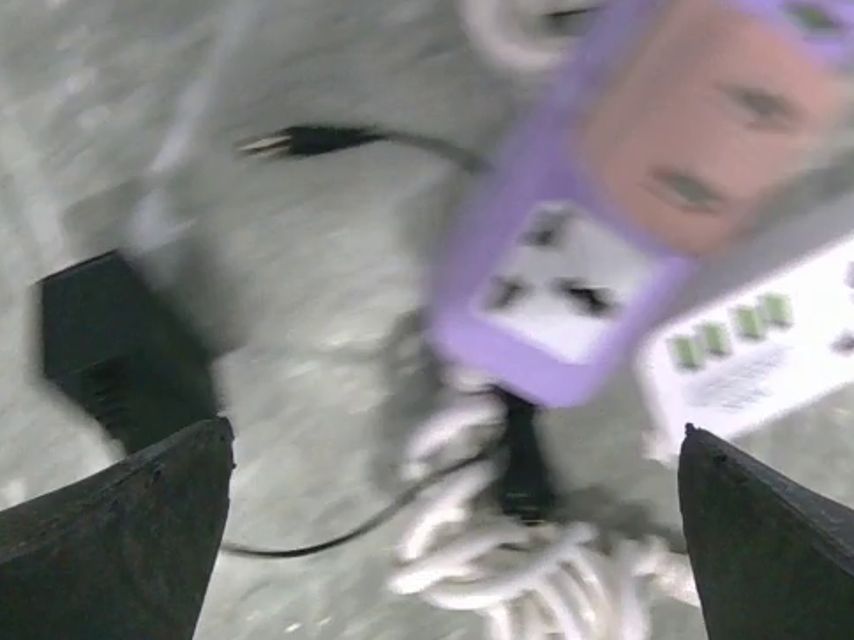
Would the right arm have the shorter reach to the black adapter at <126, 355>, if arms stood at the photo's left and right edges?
no
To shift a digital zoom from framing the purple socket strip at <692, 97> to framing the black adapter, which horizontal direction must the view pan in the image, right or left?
left
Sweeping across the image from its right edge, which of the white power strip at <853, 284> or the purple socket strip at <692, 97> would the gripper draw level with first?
the white power strip
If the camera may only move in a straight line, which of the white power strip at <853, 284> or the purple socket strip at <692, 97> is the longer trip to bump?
the white power strip
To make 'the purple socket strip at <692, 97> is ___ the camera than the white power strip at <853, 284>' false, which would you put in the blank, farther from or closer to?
farther from
